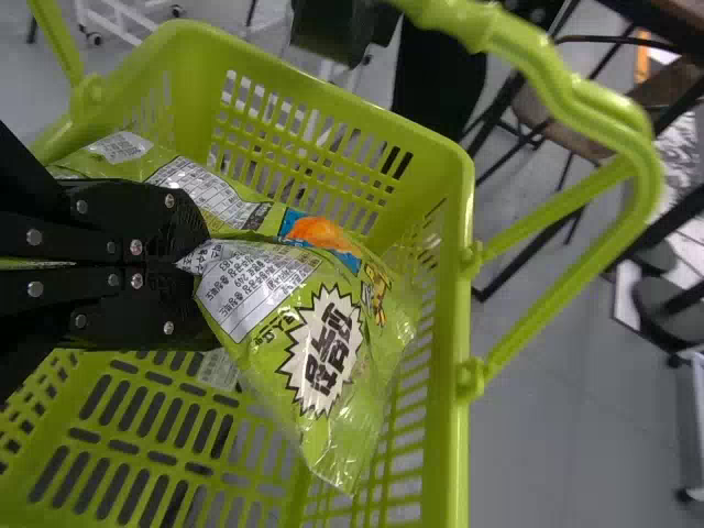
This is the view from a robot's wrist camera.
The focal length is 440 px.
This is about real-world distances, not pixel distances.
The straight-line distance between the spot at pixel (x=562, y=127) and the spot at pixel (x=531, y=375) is 2.8 feet.
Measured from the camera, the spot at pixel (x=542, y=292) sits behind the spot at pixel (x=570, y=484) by 1.4 feet.
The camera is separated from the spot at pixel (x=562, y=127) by 4.8 feet.
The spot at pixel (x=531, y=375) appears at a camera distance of 4.6 feet.
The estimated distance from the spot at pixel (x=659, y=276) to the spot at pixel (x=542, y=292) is 2.1 feet.
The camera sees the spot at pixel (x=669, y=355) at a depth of 5.3 feet.
